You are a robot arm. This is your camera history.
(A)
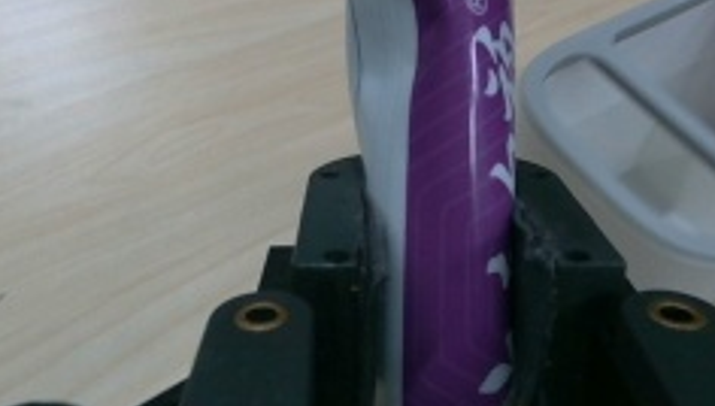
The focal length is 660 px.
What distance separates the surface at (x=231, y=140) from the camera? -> About 0.304 metres.
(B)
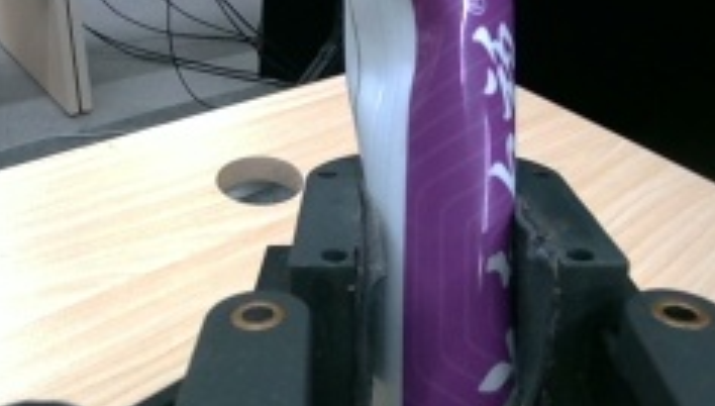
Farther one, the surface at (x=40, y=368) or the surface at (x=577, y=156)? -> The surface at (x=577, y=156).
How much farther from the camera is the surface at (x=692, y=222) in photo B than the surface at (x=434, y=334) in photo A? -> 0.315 metres.
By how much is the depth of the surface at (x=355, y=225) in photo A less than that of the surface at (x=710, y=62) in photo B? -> 0.734 metres.
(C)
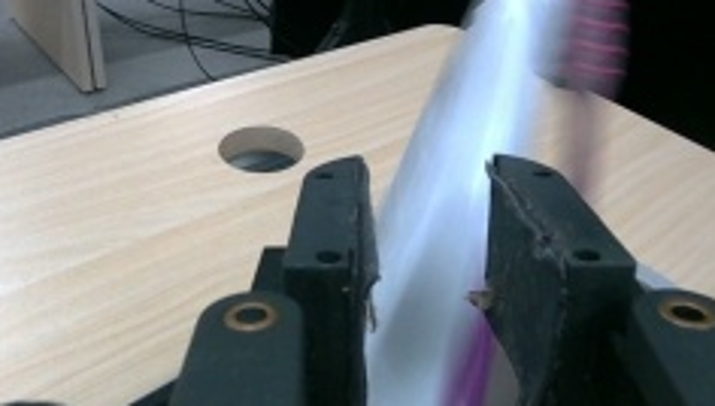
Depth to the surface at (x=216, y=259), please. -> About 0.312 metres.
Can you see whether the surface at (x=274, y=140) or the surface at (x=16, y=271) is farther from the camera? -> The surface at (x=274, y=140).
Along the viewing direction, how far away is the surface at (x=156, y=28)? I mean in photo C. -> About 1.982 metres.
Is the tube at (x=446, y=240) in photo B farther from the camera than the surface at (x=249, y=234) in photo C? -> No.
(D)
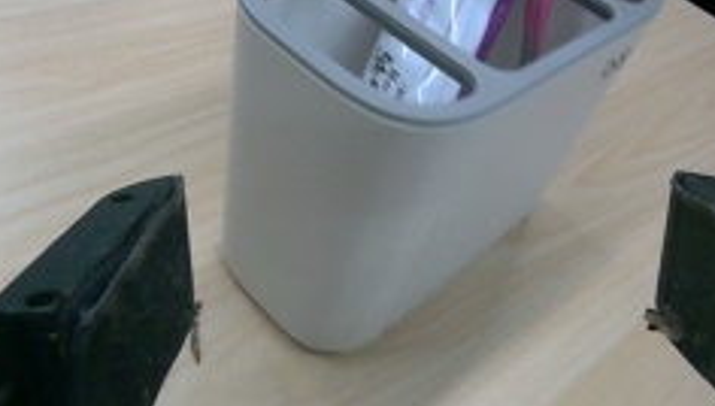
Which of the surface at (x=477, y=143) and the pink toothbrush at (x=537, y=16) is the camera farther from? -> The pink toothbrush at (x=537, y=16).
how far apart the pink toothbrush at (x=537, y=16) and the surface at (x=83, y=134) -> About 0.189 metres.
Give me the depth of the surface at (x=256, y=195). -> About 0.204 metres.
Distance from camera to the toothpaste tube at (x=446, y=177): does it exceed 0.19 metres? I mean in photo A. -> No.
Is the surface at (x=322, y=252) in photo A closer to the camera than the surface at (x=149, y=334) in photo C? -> Yes.
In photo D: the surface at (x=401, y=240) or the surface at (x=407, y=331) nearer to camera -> The surface at (x=401, y=240).
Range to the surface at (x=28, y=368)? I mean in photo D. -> About 0.067 metres.
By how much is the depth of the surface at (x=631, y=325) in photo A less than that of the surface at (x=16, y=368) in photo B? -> 0.195 metres.
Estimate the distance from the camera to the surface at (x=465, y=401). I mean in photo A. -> About 0.084 metres.
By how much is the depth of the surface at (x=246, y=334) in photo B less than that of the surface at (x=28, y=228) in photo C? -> 0.249 metres.
